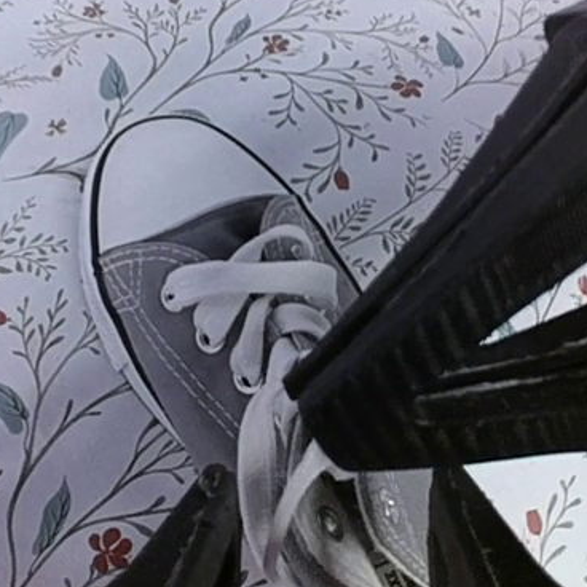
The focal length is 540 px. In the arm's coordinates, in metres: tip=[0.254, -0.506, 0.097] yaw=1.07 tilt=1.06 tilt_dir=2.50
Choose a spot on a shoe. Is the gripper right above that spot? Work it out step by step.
Shoe: at (155, 271)
Spot straight below the gripper: (334, 488)
Offset right in the picture ≈ -0.044 m
Offset up in the picture ≈ 0.062 m
Picture right, in the arm's axes = (cos(yaw), sin(yaw)) = (cos(1.07), sin(1.07)) = (0.480, 0.877)
Picture up, in the arm's axes = (-sin(yaw), cos(yaw)) = (-0.877, 0.480)
Move = offset right × picture right + offset up × picture up = -0.044 × (0.480, 0.877) + 0.062 × (-0.877, 0.480) = (-0.075, -0.009) m
Goal = tip + move = (0.254, -0.506) + (-0.075, -0.009) = (0.179, -0.515) m
Distance to move = √((-0.075)² + (-0.009)²) = 0.076 m
Lined up (within 0.02 m)? 0.076 ≥ 0.02, so no
